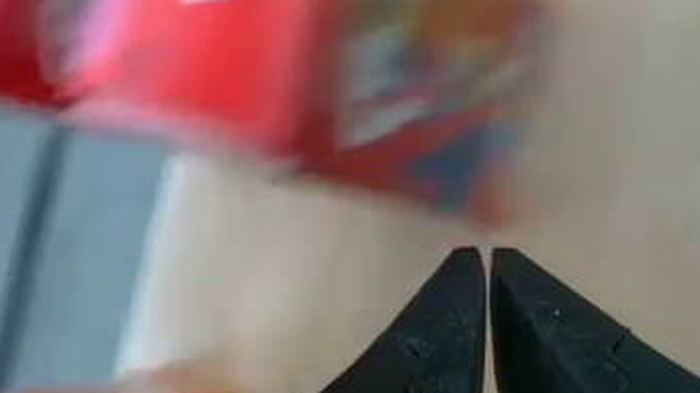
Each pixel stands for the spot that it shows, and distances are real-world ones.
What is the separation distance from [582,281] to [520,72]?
0.200ft

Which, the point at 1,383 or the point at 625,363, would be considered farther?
the point at 1,383

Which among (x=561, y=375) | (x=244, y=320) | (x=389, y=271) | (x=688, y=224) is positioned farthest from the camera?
(x=244, y=320)

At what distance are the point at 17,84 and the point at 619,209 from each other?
0.483 feet

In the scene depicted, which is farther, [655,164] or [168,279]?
[168,279]

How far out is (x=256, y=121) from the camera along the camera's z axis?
89 millimetres

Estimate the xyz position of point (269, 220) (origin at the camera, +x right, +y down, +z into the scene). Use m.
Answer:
(-0.026, 0.008, 0.229)

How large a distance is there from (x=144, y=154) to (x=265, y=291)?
4.126 ft

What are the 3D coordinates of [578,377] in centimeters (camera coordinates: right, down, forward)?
(2.2, 1.8, 6.3)

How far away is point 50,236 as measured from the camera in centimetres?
150.9

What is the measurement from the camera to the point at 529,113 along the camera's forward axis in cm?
19.3

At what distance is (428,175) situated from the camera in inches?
5.48

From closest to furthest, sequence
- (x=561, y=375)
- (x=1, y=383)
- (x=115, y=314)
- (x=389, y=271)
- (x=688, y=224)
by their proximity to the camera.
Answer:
1. (x=561, y=375)
2. (x=688, y=224)
3. (x=389, y=271)
4. (x=115, y=314)
5. (x=1, y=383)

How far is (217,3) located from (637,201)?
0.133 m

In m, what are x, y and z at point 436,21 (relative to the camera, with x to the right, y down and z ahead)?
(0.017, -0.033, 0.123)

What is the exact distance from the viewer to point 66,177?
1508 mm

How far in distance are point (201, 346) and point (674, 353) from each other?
151 mm

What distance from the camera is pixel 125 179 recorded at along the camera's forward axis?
1.431 m

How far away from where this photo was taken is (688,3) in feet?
0.575

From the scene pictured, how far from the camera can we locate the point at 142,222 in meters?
1.397

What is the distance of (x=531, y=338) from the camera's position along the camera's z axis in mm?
75

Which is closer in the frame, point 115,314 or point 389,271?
point 389,271
